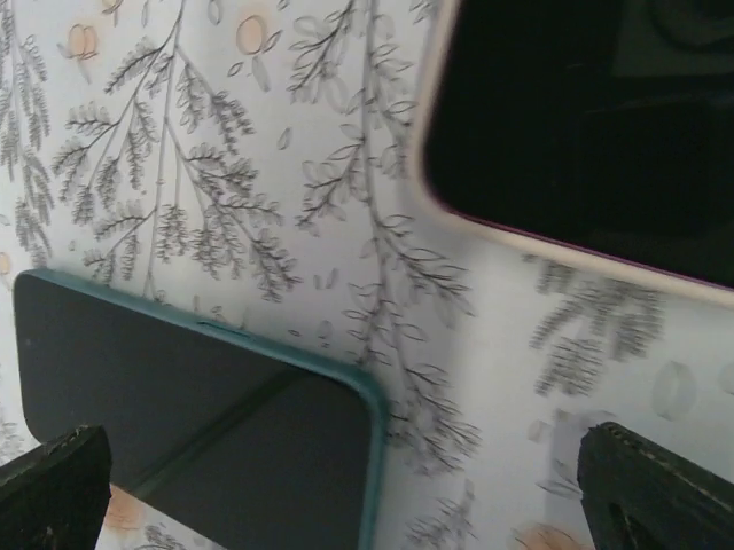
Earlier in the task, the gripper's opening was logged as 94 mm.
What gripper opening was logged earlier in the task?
The gripper opening was logged as 94 mm.
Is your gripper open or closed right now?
My gripper is open, with its two dark fingers well apart.
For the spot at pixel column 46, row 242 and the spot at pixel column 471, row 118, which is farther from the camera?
The spot at pixel column 46, row 242
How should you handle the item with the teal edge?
I should grip it gently by its edges and avoid pressing or scraping its dark flat face.
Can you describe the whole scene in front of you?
Two flat, phone-like objects with dark faces lie on a white surface printed with leafy branches and small peach-coloured spots. One has a teal edge and the other has a pale pink or beige edge. My two dark gripper fingers show at the bottom corners of the view.
